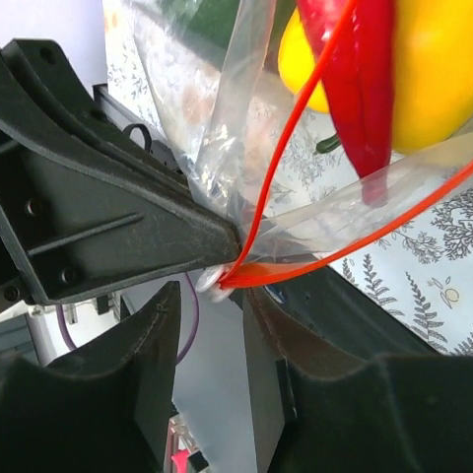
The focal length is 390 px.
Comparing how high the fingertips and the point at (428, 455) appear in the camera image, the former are higher.
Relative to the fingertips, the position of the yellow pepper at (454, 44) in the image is higher.
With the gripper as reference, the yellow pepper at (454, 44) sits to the right.
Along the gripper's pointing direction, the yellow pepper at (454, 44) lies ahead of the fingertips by 2.3 cm.
